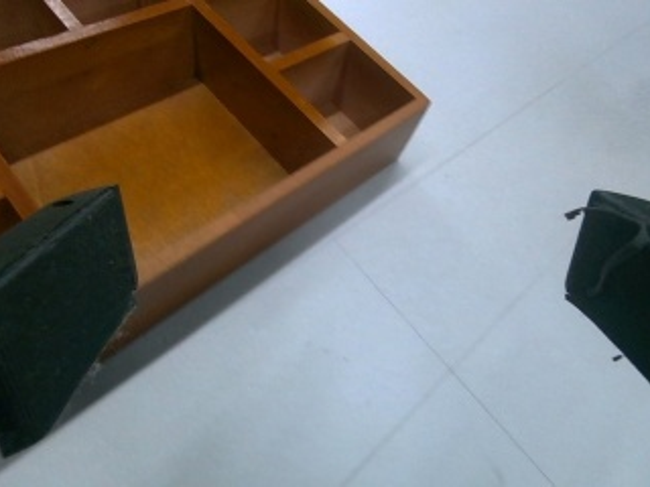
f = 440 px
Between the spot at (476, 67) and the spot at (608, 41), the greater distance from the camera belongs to the spot at (608, 41).
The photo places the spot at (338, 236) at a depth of 9.7 inches.
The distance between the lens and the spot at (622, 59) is 16.0 inches.
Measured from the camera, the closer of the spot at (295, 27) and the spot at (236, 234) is the spot at (236, 234).
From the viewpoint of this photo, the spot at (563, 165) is 12.5 inches away.
